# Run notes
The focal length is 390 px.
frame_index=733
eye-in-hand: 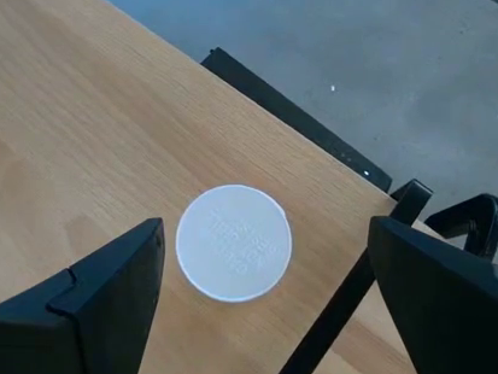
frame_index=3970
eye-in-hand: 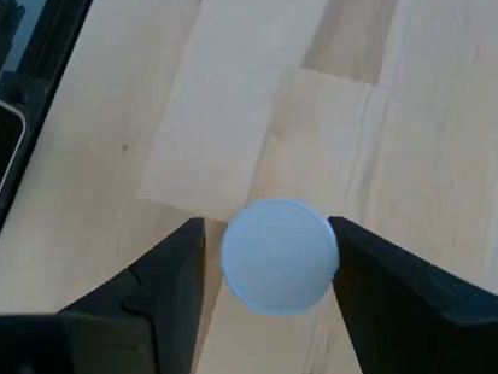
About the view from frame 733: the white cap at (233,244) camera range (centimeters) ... 14.9
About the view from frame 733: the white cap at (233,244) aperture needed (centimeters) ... 4.5
